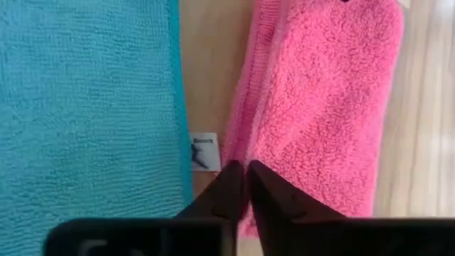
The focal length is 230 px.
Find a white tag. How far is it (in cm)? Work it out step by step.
Location: (206, 162)
Endpoints: (205, 133), (206, 170)
Span in the image = sqrt((206 - 205)^2 + (170 - 133)^2) = 37 px
True span ≈ 1.9 cm
Distance = focal length * true span / span in the image = 230 * 1.9 / 37 = 11.8 cm
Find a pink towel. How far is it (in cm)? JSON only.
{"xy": [311, 93], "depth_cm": 13.9}
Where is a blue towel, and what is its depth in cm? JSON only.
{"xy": [95, 161], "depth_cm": 9.6}
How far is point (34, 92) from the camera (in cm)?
9.0
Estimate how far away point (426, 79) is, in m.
0.220
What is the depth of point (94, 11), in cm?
9.9
